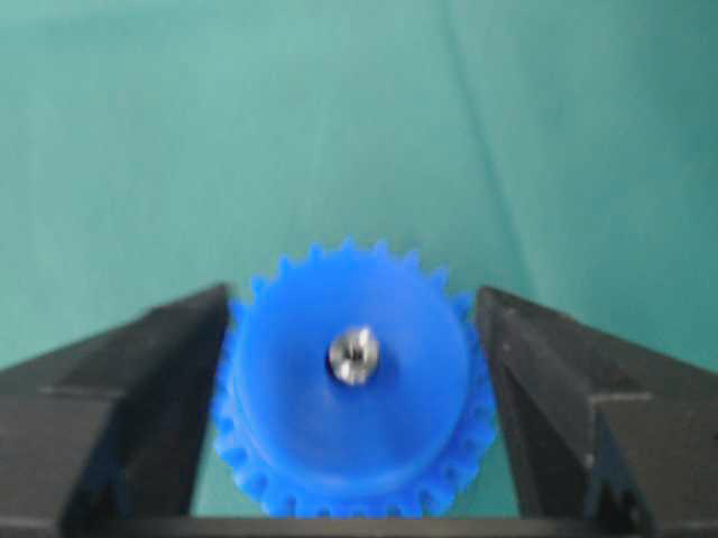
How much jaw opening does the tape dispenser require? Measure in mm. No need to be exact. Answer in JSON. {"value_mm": null}
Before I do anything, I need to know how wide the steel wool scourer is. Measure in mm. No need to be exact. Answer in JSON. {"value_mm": null}
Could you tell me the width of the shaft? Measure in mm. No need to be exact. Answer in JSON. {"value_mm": 12}
